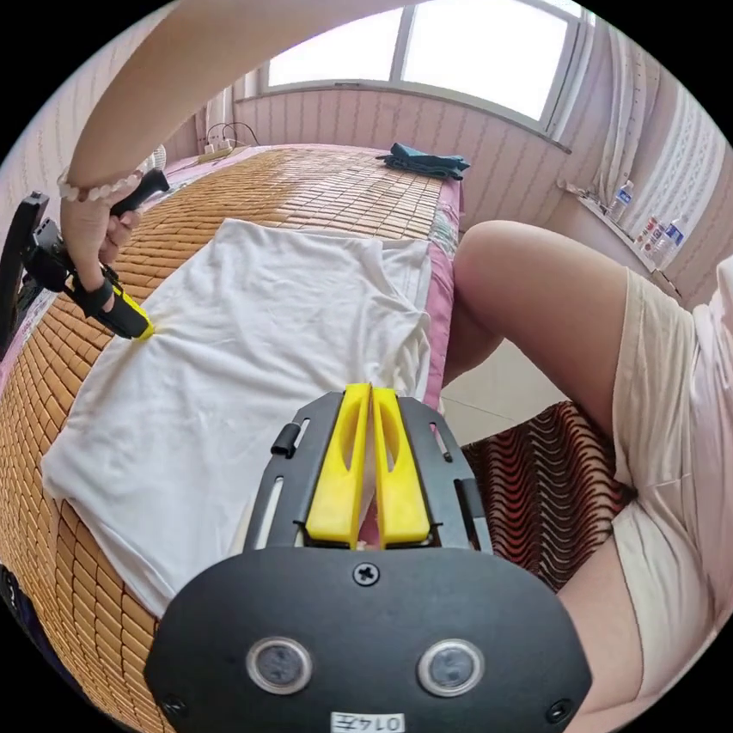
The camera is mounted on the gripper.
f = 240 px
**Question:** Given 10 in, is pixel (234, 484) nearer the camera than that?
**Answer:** yep

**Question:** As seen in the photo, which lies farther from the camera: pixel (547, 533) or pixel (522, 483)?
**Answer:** pixel (522, 483)

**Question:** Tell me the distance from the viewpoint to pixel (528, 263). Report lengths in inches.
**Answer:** 11.0 in

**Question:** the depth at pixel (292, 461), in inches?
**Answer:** 3.0 in

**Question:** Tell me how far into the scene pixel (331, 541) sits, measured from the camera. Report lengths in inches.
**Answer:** 2.2 in

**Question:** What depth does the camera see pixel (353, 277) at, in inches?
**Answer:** 11.6 in

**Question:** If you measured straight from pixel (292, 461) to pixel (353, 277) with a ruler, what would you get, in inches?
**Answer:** 10.3 in

